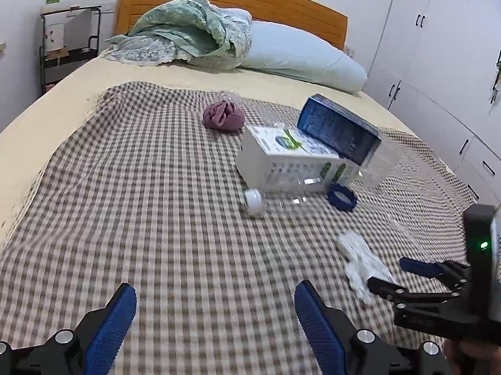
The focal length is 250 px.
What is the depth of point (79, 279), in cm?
21.9
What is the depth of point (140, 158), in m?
0.370
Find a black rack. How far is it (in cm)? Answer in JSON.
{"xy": [70, 40], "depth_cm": 115.8}
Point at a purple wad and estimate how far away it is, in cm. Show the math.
Pixel: (223, 116)
Edge pixels: (204, 109), (245, 121)
Apparent size = √((245 - 204)² + (121 - 109)²) = 43 px
True size ≈ 8.2 cm
Depth = focal length · true size / apparent size = 250 · 8.2 / 43 = 47.7 cm
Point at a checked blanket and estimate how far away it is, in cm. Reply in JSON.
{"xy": [156, 232], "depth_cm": 27.8}
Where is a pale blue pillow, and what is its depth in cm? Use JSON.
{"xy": [303, 57], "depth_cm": 105.5}
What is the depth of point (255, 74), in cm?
101.4
